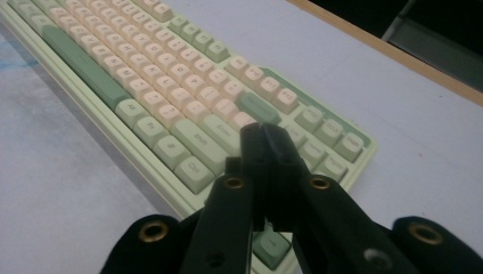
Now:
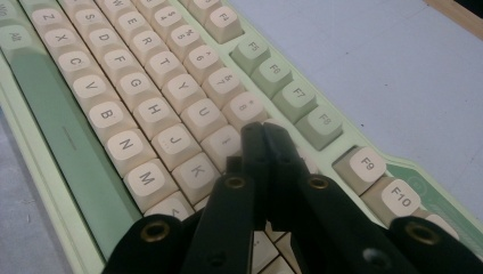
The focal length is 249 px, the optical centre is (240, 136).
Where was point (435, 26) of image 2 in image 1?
[304, 19]
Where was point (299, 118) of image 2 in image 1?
[205, 49]
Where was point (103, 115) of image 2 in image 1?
[99, 50]
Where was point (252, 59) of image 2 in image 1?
[178, 26]
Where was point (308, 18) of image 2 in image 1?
[221, 17]
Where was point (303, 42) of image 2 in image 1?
[217, 29]
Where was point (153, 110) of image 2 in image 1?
[126, 48]
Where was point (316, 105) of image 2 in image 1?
[213, 42]
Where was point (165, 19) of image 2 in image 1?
[128, 11]
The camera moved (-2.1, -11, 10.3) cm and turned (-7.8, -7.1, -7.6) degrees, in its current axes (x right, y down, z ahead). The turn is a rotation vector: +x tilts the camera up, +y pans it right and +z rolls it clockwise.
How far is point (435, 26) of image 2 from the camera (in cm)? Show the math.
Same point in image 1: (304, 19)
Lens distortion: small
With the camera's turn undone = (304, 19) rotated by (7.8, 7.1, 7.6) degrees = (364, -19)
Disparity in x = 364 - 435 = -71 px
Pixels from centre = 364 - 240 = 124 px
Depth = (focal length * move right - pixels from centre * move ahead) / disparity = (249 * (-2.1) - 124 * 10.3) / (-71) = (-522.9 - 1277.2) / (-71) = -1800.1 / (-71) = 25.4 cm
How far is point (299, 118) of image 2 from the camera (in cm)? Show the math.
Same point in image 1: (205, 49)
Lens distortion: small
With the camera's turn undone = (205, 49) rotated by (7.8, 7.1, 7.6) degrees = (250, 8)
Disparity in y = 8 - 118 = -110 px
Pixels from centre = 8 - 136 = -128 px
Depth = (focal length * move down - pixels from centre * move ahead) / disparity = (249 * (-11) - (-128) * 10.3) / (-110) = (-2739 - (-1318.4)) / (-110) = -1420.6 / (-110) = 12.9 cm
